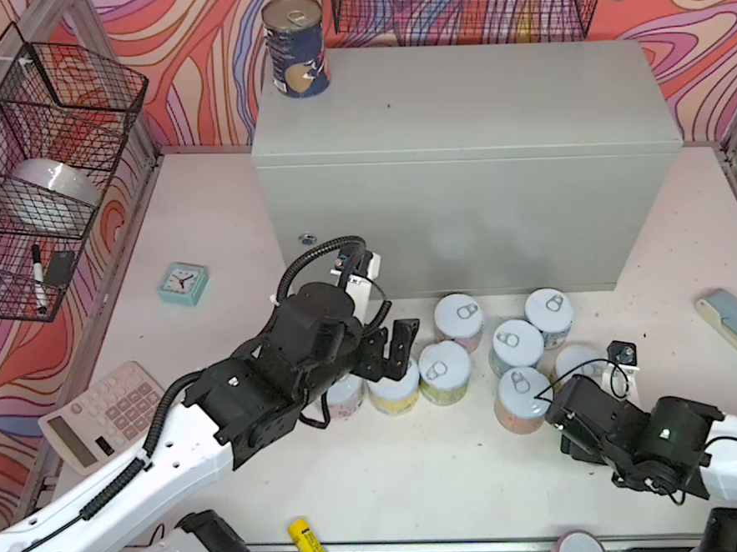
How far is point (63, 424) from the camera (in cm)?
84.5
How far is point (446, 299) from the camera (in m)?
0.950
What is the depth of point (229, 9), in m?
1.040
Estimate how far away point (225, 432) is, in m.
0.511
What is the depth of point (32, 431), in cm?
82.8
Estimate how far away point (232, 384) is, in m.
0.547
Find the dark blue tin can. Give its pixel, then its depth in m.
(293, 23), 0.734 m
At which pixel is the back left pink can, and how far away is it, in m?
(458, 317), 0.929 m
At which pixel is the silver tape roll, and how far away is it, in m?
(52, 194), 0.713 m
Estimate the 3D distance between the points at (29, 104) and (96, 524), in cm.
53.7
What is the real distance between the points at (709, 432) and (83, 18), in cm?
106.3
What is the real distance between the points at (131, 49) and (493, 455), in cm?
90.4
